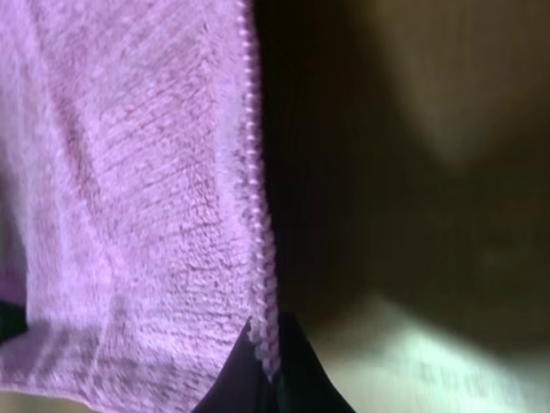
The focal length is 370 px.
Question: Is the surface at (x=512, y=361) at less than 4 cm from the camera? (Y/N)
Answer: N.

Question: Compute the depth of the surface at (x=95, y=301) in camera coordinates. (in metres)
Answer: Somewhere near 0.194 m.

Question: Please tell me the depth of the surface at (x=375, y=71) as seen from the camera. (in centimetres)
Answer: Roughly 9.2 cm from the viewpoint.

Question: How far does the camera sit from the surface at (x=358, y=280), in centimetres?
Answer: Somewhere near 10.6 cm.

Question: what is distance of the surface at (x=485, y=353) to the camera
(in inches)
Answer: Roughly 3.5 in.

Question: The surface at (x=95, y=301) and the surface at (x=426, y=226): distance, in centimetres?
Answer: Around 17.3 cm.

